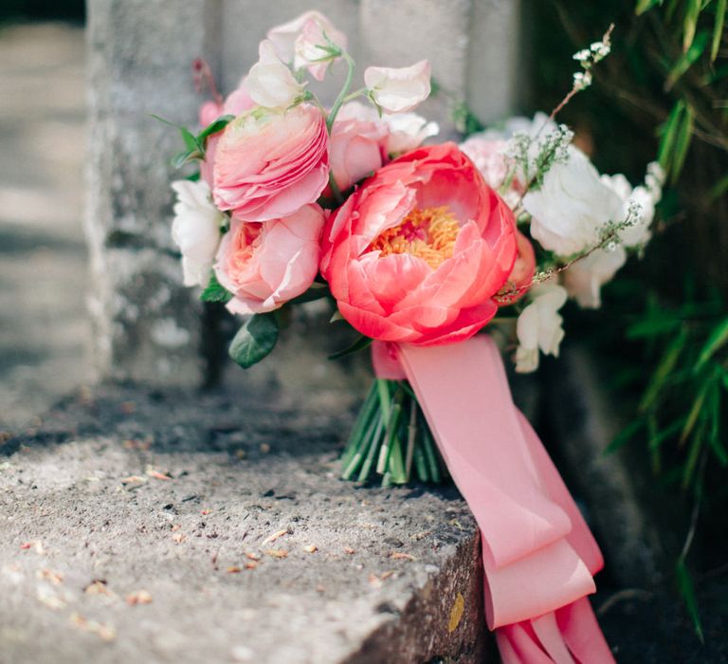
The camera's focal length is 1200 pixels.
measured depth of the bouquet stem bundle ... 80.7 cm
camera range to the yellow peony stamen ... 75.4 cm
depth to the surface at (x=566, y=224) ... 75.9 cm
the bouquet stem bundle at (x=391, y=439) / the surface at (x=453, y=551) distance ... 10.7 cm
